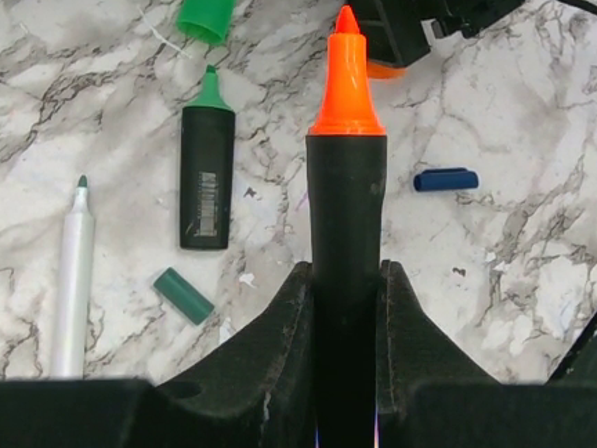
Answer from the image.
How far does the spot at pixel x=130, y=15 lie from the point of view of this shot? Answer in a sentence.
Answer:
Its depth is about 13.0in.
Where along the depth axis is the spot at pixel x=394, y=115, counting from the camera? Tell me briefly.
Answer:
Maybe 14.6in.
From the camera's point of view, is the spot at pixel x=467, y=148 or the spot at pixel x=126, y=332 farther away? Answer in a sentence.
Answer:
The spot at pixel x=467, y=148 is more distant.
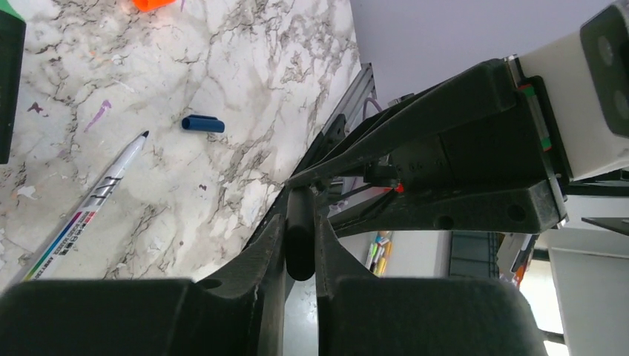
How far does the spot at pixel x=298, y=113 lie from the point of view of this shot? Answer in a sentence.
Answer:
Its depth is about 18.0in.
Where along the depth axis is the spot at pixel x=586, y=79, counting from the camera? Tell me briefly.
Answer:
Maybe 4.7in.
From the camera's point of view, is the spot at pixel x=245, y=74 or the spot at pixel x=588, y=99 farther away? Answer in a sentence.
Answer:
The spot at pixel x=245, y=74 is more distant.
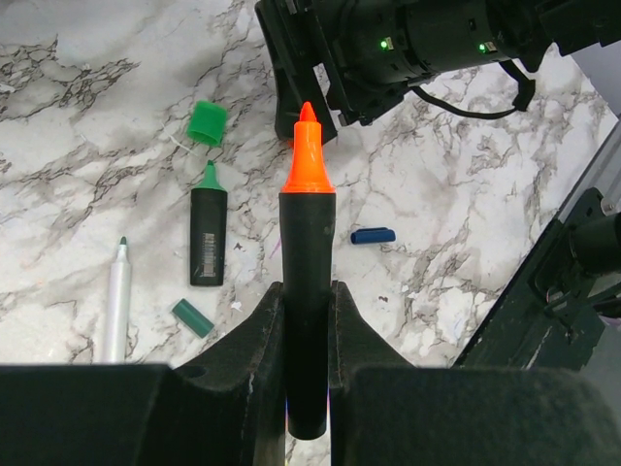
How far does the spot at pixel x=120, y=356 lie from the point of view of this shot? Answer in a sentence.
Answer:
Its depth is about 11.0in.
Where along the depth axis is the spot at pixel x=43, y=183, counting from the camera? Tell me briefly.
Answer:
Maybe 11.7in.
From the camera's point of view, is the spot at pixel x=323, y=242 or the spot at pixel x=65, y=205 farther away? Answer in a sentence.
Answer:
The spot at pixel x=65, y=205 is more distant.
